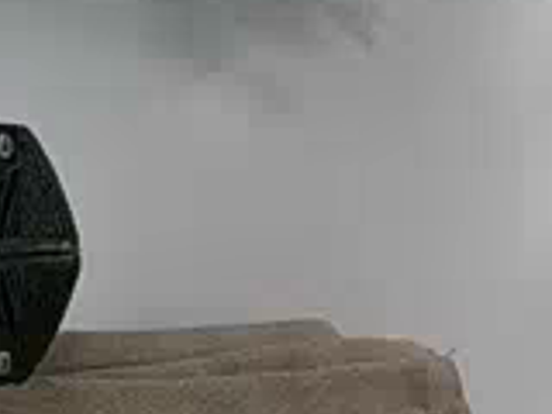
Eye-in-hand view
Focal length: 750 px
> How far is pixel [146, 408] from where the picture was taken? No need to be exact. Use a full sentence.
The camera is separated from pixel [146, 408] by 22cm.
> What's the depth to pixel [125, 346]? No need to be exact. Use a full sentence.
The estimated depth of pixel [125, 346] from the camera is 24cm.
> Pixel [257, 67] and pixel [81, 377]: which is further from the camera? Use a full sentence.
Comparing pixel [257, 67] with pixel [81, 377], the object at greater depth is pixel [257, 67].
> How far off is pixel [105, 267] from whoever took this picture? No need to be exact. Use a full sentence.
From the viewpoint of this photo, pixel [105, 267] is 27cm away.
